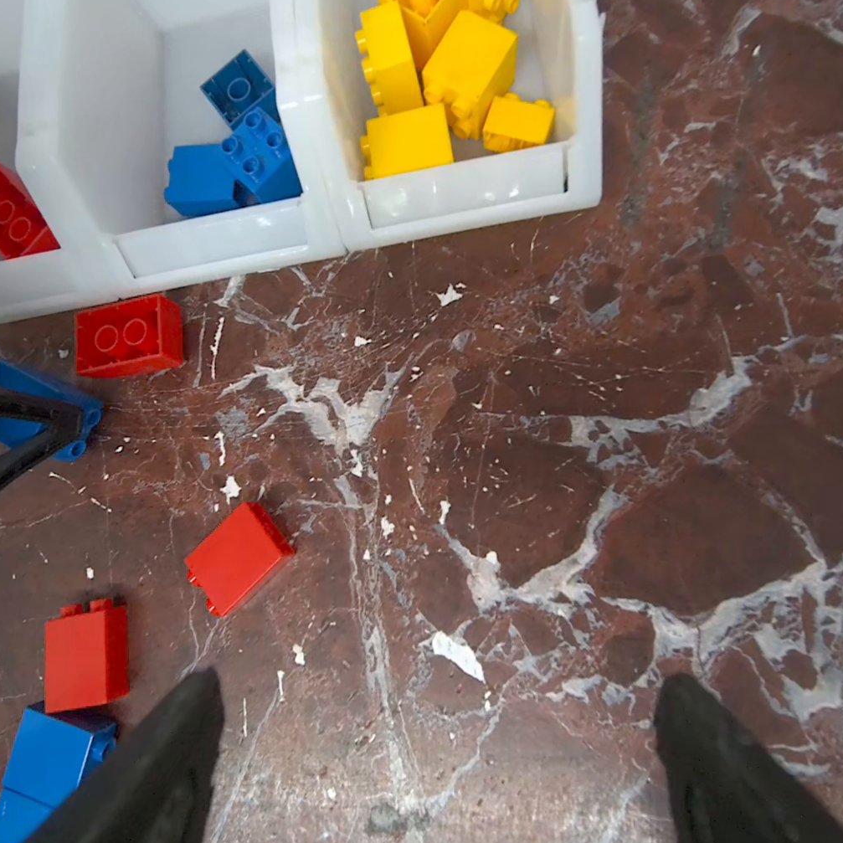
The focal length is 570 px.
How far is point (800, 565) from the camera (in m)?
0.238
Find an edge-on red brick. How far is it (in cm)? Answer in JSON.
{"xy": [247, 548], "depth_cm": 26.1}
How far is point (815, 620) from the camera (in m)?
0.233
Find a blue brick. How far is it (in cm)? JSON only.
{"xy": [236, 91], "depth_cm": 30.7}
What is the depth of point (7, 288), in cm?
28.2
